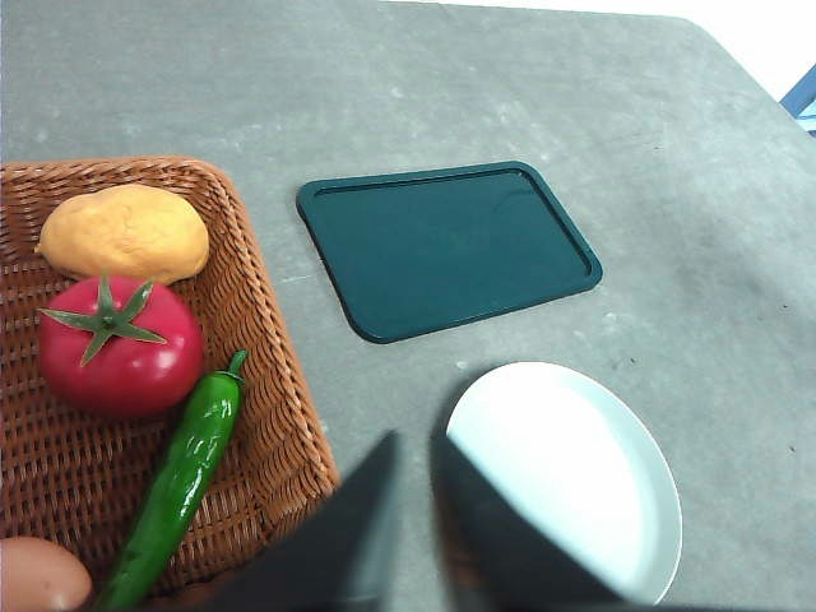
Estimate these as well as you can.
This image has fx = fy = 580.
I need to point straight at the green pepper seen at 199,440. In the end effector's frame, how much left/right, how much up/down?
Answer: 4.8in left, then 4.4in down
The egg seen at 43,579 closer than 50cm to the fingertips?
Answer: yep
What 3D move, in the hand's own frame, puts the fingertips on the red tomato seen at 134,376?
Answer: 5.8in left, then 2.6in down, then 6.4in forward
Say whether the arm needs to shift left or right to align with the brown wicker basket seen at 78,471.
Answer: left
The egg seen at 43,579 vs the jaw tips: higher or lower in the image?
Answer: lower
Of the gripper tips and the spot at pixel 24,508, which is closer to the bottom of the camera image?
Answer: the spot at pixel 24,508
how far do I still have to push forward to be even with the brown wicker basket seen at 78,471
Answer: 6.6in
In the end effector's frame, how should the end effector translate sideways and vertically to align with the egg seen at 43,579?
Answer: 6.6in left, then 5.3in down
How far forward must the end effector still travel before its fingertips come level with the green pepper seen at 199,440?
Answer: 6.7in
